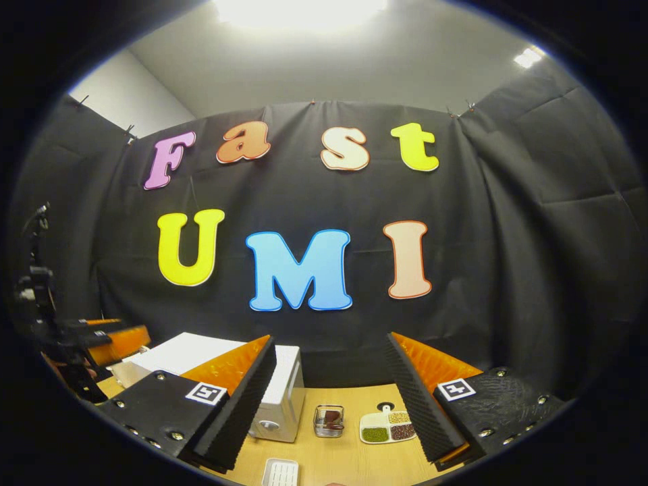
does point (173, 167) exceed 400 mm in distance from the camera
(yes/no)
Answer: yes
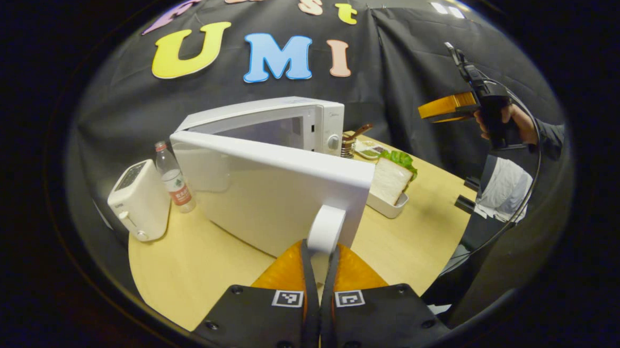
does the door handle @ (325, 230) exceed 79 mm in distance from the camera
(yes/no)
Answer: yes
